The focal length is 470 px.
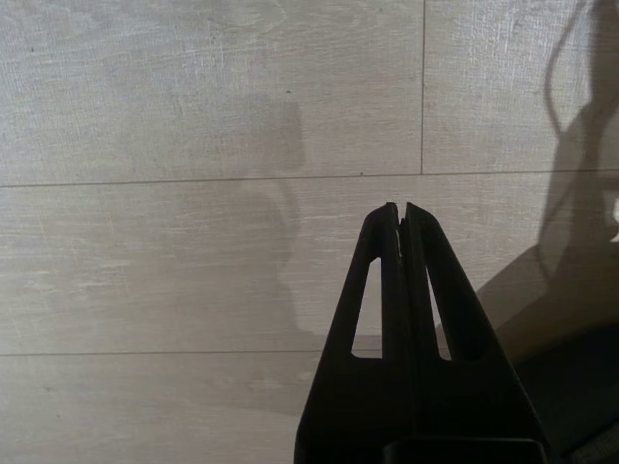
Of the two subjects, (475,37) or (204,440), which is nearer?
(475,37)

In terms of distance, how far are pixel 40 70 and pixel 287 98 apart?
21.8 cm

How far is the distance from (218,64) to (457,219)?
0.847 ft

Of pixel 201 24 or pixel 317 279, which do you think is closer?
pixel 201 24

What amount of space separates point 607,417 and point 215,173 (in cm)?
37.3

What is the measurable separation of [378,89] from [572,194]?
209 mm

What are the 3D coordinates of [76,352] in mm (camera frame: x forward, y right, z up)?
(550, -259, -135)

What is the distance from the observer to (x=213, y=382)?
21.46 inches

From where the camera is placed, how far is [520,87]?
1.273 feet

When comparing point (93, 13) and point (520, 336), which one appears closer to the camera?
point (93, 13)

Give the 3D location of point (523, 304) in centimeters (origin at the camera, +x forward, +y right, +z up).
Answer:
(46.4, 22.4, -7.5)

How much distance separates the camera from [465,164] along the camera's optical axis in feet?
1.374

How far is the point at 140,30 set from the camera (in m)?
0.411

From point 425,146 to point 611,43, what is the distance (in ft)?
0.573

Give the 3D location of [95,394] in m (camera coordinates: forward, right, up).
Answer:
(0.570, -0.247, -0.190)

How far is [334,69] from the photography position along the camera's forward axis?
0.403 metres

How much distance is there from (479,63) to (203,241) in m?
0.307

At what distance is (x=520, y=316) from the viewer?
18.49 inches

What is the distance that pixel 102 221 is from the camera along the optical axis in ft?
1.586

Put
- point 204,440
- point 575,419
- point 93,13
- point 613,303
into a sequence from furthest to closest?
point 204,440
point 613,303
point 93,13
point 575,419

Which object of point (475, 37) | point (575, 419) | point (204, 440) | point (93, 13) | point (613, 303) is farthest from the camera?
point (204, 440)

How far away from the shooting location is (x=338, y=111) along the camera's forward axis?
415 millimetres

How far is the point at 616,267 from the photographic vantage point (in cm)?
43.8
